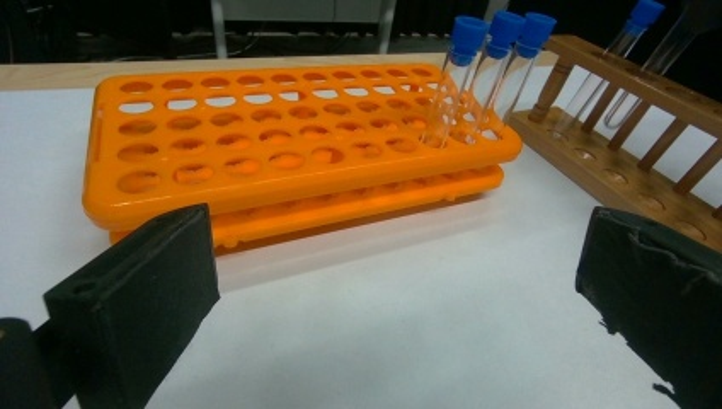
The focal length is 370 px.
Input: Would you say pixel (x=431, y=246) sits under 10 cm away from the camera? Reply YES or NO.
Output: NO
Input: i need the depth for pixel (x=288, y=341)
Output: ~17.0 cm
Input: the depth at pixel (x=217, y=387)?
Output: ~15.1 cm
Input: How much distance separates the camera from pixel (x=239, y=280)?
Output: ~19.0 cm
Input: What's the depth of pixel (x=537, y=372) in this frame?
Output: ~17.6 cm
